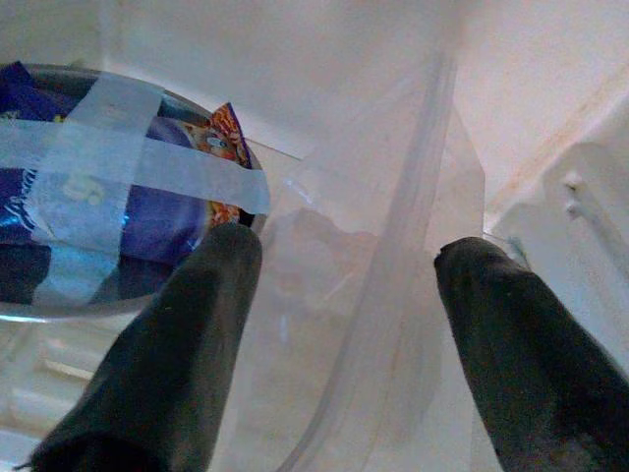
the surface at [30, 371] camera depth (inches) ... 10.2
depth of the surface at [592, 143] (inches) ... 10.4
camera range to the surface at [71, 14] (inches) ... 9.3
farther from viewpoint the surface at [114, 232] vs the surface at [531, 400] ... surface at [114, 232]
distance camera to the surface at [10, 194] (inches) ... 5.9
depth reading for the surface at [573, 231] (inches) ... 10.3
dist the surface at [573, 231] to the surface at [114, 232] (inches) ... 10.9
